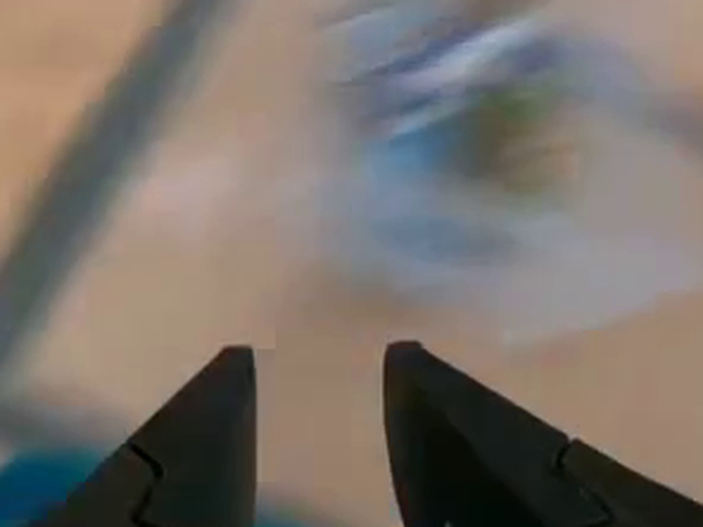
is the surface at (1, 321) behind the surface at (393, 181) depth-wise
Yes or no?
Answer:
no
is the surface at (172, 157) behind the surface at (369, 58) depth-wise
Yes or no?
Answer:
no
is the surface at (699, 5) behind the surface at (457, 186) depth-wise
Yes or no?
Answer:
yes
I'd like the distance from the camera to the surface at (673, 181).
Answer:
Looks like 36.9cm.
In three-dimensional space, how far apart are the surface at (172, 157) and the surface at (699, 5)?
Answer:
It's about 31.3cm.
Please estimate how far the surface at (393, 181) lies from the surface at (1, 321).
Answer:
That's roughly 16.0cm.
Work out how far the surface at (369, 58) is from the surface at (673, 181).
Answer:
About 15.0cm apart.
